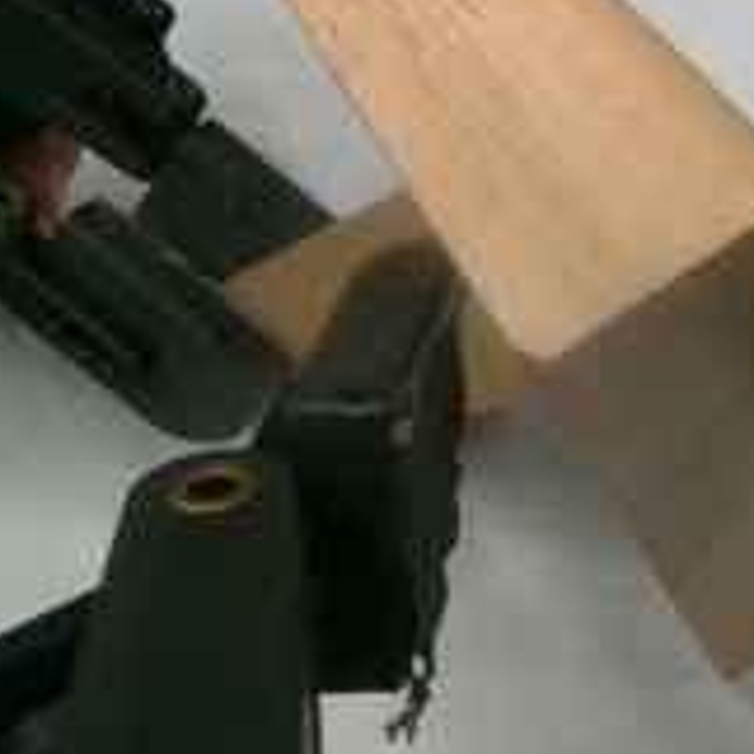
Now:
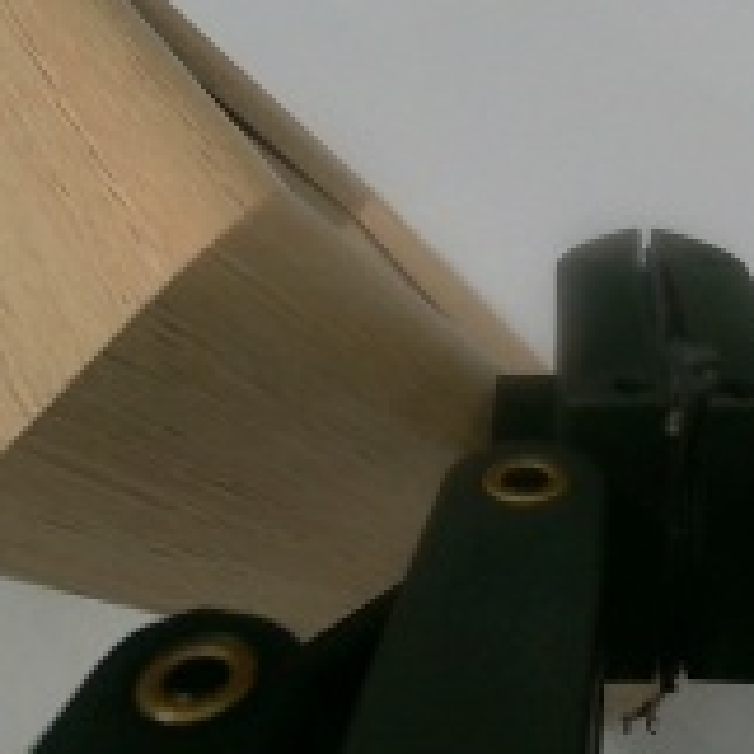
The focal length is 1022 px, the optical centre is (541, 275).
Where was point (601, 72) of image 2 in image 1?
[751, 71]
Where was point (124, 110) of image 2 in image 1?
moved
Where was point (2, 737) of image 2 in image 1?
hidden
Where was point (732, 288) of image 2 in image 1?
on the gripper
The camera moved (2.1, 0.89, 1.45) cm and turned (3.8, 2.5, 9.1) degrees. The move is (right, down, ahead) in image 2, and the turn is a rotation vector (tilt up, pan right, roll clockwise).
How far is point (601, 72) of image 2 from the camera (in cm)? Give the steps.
Same point in image 1: (751, 71)
Lens distortion: small
Corrected for the turn = (751, 71) rotated by (-3.8, -2.5, -9.1) degrees = (674, 115)
Shift in x = 674 - 601 = 73 px
Pixels from centre = 674 - 541 = 133 px
Depth = (focal length * move right - pixels from centre * move ahead) / shift = (1022 * 2.1 - 133 * 1.45) / 73 = (2146.2 - 192.85) / 73 = 1953.35 / 73 = 26.8 cm
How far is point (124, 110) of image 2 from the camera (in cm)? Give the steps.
Same point in image 1: it moved, so can't triangulate
Depth by eye ≈ 6.6 cm
